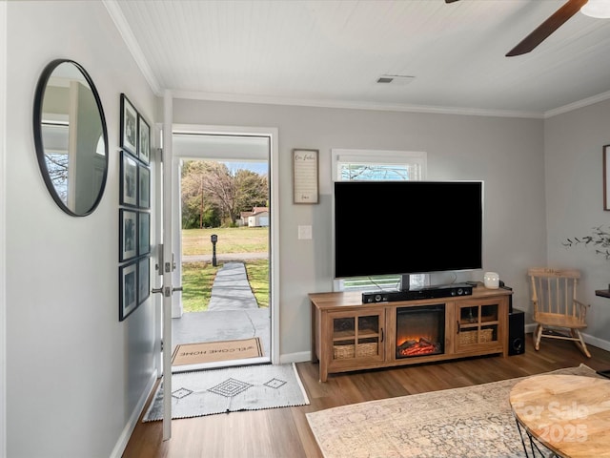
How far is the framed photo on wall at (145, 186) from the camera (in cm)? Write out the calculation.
Opposite edges: (144, 166), (144, 209)
Physical span ≈ 32.1 cm
Span in pixels = 209 - 166 = 43 px
Focal length ≈ 320 px
Distance from the camera = focal length * physical span / span in pixels = 320 * 32.1 / 43 = 238.9 cm
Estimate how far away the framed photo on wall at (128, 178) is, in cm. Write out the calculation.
Opposite edges: (128, 154), (128, 205)
Physical span ≈ 32.0 cm
Span in pixels = 205 - 154 = 51 px
Distance from the camera = focal length * physical span / span in pixels = 320 * 32.0 / 51 = 200.8 cm
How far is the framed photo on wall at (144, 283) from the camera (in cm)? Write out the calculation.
Opposite edges: (143, 257), (143, 302)
Physical span ≈ 32.6 cm
Span in pixels = 302 - 257 = 45 px
Distance from the camera = focal length * physical span / span in pixels = 320 * 32.6 / 45 = 231.8 cm
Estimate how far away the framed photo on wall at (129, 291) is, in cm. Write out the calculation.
Opposite edges: (128, 263), (128, 316)
Physical span ≈ 32.4 cm
Span in pixels = 316 - 263 = 53 px
Distance from the camera = focal length * physical span / span in pixels = 320 * 32.4 / 53 = 195.6 cm
